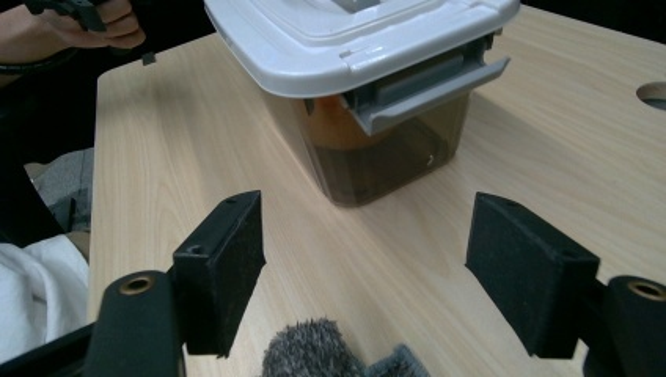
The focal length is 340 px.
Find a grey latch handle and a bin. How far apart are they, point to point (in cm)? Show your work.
Grey latch handle: pixel (376, 118), depth: about 17.3 cm
Bin: pixel (373, 68), depth: about 17.1 cm
Offset in the image plane: about 2.5 cm
Depth offset = 17.3 - 17.1 = 0.2 cm
Total distance = sqrt(offset in the image plane^2 + depth offset^2) = sqrt(2.5^2 + 0.2^2) = 2.5 cm
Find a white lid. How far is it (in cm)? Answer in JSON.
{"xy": [324, 43], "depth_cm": 19.5}
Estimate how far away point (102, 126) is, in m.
0.442
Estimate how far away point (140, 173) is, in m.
0.359
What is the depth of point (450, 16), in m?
0.189
